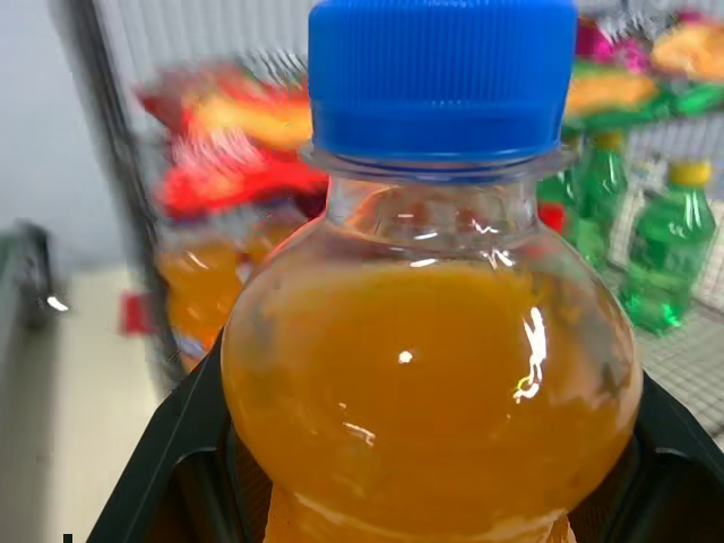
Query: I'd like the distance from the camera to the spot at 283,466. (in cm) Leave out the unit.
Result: 6.2
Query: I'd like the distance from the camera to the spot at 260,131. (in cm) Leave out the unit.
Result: 18.3
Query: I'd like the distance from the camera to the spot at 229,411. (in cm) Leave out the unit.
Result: 6.5
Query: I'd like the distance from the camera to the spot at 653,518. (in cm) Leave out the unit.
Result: 6.3
